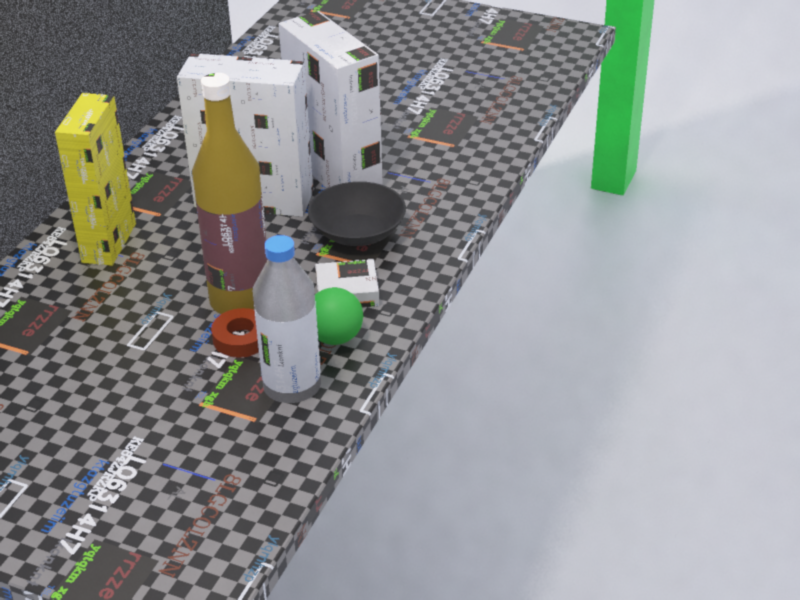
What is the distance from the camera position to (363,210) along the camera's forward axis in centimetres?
179.6

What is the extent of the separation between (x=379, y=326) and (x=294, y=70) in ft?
1.126

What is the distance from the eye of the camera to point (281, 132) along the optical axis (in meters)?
1.722

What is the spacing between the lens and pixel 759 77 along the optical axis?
3407 millimetres

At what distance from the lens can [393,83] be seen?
2.066 m

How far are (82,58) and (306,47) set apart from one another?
51.3cm

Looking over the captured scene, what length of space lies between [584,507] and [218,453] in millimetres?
997

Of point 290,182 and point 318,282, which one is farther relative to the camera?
point 290,182

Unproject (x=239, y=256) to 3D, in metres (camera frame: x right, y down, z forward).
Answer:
(-0.185, -0.050, 1.585)

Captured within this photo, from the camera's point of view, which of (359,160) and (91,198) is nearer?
(91,198)

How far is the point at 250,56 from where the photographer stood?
213.9 cm

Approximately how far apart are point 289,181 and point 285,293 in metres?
0.365

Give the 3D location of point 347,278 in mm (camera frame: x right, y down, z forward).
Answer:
(-63, -26, 1656)

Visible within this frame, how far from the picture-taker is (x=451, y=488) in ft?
7.688

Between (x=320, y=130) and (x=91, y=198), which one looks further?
(x=320, y=130)

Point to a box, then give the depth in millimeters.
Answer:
[351,279], 1654 millimeters

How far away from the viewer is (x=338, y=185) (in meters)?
1.791

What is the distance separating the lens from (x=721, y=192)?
3.020 meters
